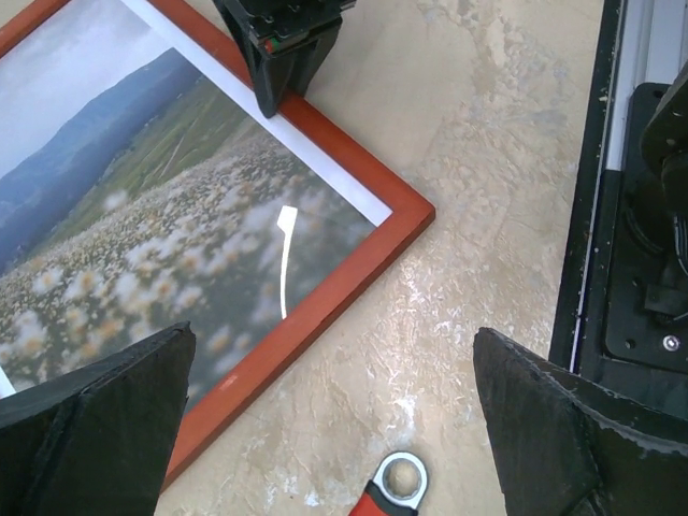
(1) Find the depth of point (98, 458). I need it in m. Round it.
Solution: 0.09 metres.
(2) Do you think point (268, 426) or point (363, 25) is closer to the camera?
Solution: Point (268, 426).
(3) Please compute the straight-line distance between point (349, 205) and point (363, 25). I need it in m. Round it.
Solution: 0.17 metres.
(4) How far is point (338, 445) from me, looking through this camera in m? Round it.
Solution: 0.29 metres.
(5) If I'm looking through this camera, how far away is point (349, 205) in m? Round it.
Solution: 0.34 metres.
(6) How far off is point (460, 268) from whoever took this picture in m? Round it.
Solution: 0.31 metres.
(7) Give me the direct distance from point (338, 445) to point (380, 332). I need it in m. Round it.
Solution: 0.08 metres.
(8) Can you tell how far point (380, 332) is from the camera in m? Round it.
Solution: 0.31 metres.
